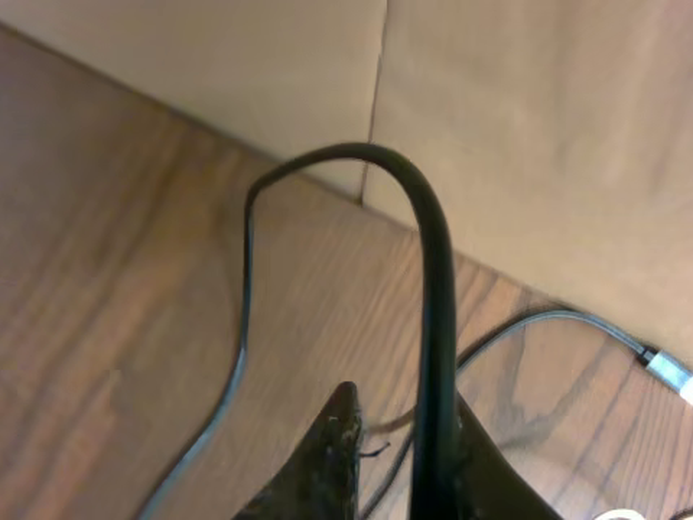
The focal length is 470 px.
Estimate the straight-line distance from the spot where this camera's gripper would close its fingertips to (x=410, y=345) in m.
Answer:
0.191

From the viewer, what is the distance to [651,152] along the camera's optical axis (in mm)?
141

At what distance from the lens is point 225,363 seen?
27.9 cm

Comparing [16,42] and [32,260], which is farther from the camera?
[16,42]

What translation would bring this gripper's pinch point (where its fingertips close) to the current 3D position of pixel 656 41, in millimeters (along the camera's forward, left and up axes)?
(14, -69, 89)

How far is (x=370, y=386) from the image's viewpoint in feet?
0.907

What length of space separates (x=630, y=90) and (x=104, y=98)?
31.3 cm

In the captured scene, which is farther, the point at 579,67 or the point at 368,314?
the point at 368,314

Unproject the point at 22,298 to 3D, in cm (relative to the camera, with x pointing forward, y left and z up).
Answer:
(28.6, 18.8, -2.2)

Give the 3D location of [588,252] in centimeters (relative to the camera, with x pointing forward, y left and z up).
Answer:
(21.5, -11.6, 0.4)

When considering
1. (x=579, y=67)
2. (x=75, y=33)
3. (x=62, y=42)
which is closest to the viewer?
(x=579, y=67)

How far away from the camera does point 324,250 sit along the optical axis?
11.68 inches

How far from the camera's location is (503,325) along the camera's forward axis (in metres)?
0.286

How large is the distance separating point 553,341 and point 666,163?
16.6 centimetres

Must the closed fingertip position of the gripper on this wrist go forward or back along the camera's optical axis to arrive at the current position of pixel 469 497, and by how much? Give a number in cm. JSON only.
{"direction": "back", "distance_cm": 4.0}

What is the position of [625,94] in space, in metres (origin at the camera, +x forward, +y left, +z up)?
(0.127, -0.080, 0.047)

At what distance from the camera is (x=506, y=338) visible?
0.284 metres

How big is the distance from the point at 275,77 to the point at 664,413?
296 millimetres

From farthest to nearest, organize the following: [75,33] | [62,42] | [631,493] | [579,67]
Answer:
[62,42] → [75,33] → [631,493] → [579,67]

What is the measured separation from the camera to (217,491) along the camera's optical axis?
26.2 cm

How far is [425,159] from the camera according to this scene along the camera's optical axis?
0.215 m

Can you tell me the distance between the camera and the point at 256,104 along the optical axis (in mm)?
255

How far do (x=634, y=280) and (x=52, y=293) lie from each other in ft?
1.050

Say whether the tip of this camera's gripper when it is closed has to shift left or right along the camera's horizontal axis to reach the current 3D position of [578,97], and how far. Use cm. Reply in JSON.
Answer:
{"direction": "right", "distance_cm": 6.3}

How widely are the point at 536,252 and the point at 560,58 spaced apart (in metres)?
0.133

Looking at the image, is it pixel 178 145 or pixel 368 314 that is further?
pixel 178 145

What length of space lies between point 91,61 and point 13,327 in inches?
6.79
